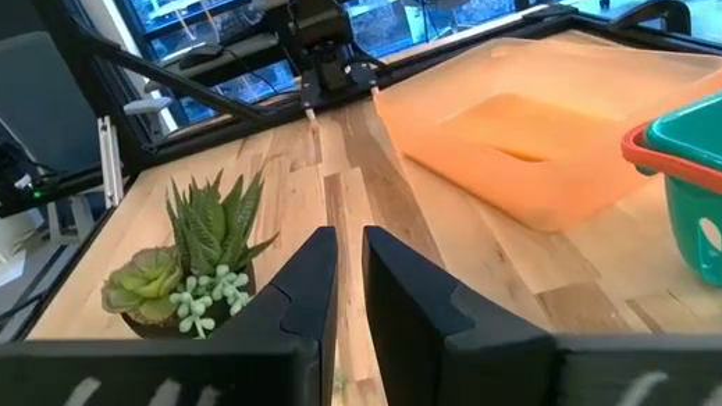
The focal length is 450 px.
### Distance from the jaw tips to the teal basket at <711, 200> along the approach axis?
89 millimetres

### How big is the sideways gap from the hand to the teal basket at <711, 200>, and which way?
172 millimetres to the right

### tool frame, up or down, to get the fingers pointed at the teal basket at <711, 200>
down

